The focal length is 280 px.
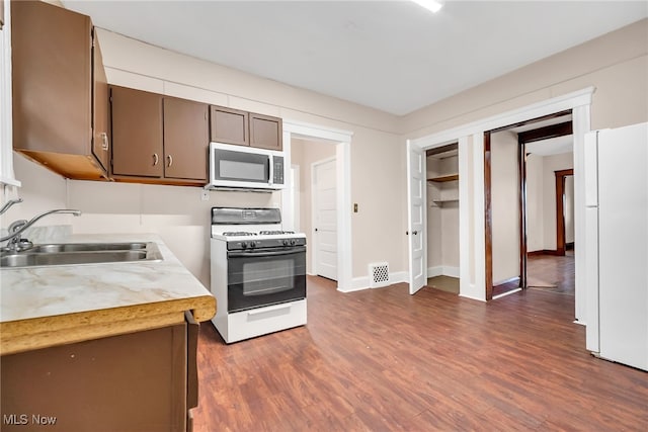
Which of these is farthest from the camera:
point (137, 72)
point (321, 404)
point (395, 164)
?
point (395, 164)

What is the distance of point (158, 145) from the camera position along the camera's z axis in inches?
95.9

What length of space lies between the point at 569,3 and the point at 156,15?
10.7ft

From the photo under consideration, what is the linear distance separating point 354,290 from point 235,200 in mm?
2067

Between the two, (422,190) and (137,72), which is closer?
(137,72)

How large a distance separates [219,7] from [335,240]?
3.33 m

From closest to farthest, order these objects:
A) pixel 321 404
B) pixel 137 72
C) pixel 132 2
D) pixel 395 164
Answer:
pixel 321 404, pixel 132 2, pixel 137 72, pixel 395 164

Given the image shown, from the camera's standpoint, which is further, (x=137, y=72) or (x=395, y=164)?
(x=395, y=164)

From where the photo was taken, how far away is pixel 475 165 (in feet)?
11.8

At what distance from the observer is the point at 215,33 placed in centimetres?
253

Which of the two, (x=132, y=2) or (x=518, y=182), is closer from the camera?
(x=132, y=2)

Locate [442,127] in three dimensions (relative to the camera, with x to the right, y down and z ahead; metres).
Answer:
(1.67, -1.24, 3.97)

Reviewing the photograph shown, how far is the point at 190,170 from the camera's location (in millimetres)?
2580

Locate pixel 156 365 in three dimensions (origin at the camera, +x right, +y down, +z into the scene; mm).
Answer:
(-360, 322, 607)

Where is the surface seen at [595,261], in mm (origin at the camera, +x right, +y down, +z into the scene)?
(1967, 330, 2045)

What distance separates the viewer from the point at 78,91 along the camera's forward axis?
4.84 ft

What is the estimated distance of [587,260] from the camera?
2.08 metres

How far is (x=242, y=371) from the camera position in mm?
1945

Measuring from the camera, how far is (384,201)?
4.42m

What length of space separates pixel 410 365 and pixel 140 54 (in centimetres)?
352

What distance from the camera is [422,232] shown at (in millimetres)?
4188

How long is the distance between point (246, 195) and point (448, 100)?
9.90 feet

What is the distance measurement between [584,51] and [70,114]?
4.11 m
